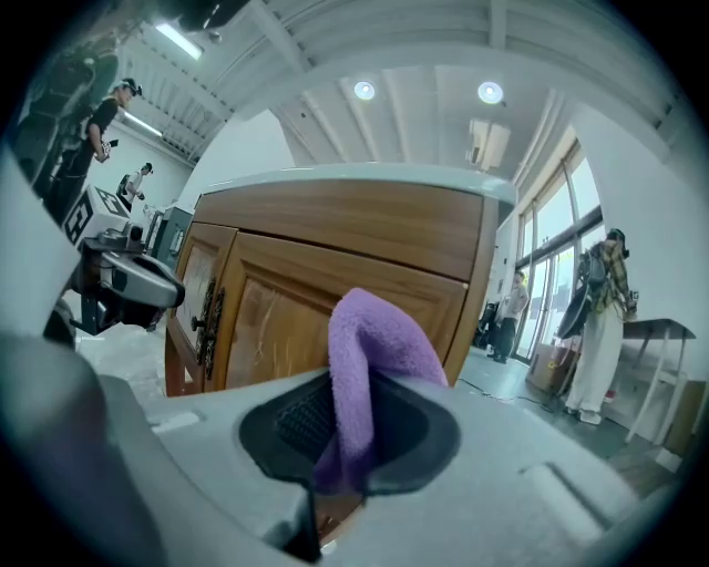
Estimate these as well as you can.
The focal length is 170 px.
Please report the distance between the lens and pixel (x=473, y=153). 3.312 m
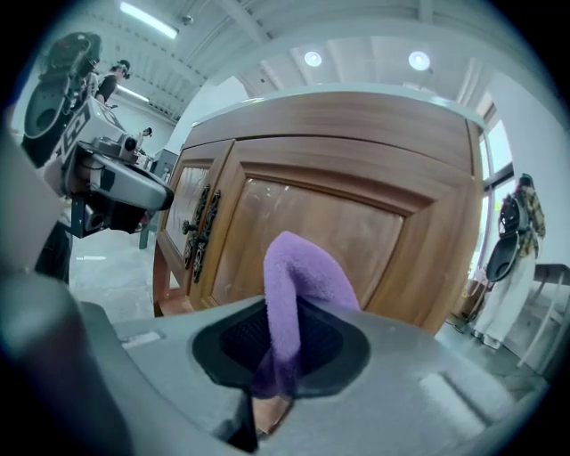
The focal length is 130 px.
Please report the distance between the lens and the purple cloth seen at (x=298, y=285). 0.090 m
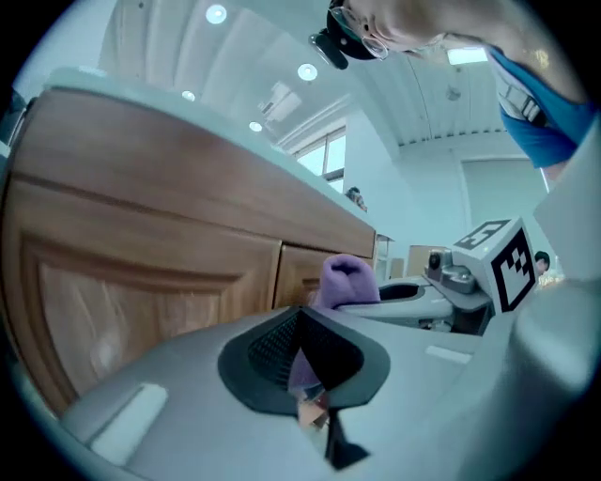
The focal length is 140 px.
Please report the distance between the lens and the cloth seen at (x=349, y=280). 0.133 m
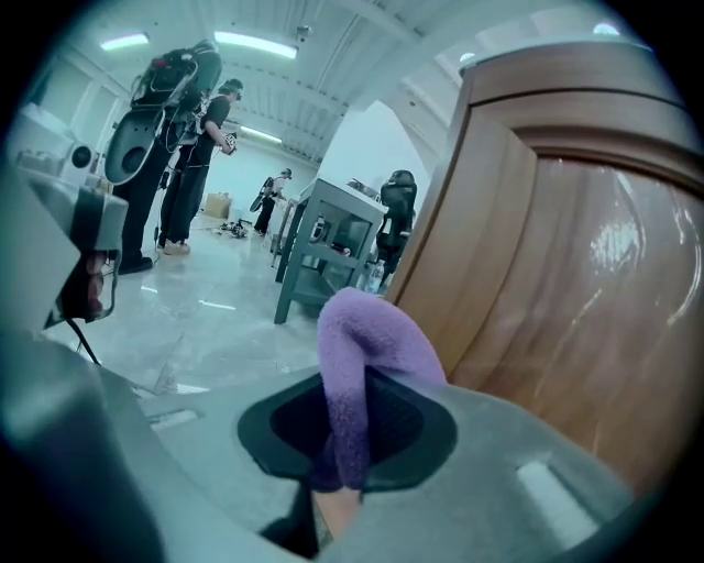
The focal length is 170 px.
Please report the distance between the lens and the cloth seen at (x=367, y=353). 0.088 m
